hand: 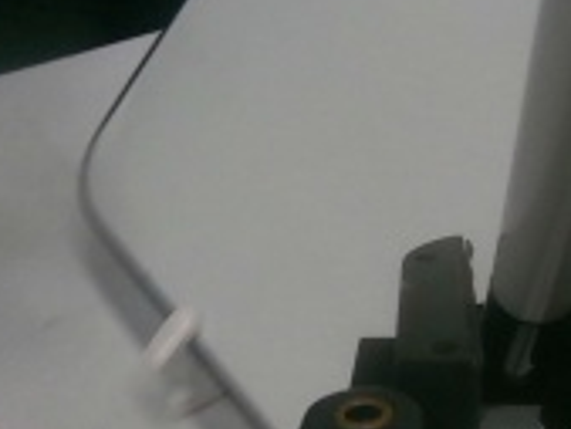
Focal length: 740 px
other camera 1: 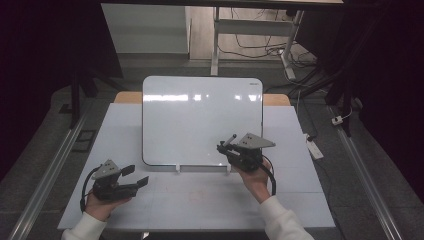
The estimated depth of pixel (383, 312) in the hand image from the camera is 19.9 centimetres.
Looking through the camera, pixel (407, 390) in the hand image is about 7.6 centimetres away.
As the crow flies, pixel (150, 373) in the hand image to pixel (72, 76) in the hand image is 27.8 centimetres.
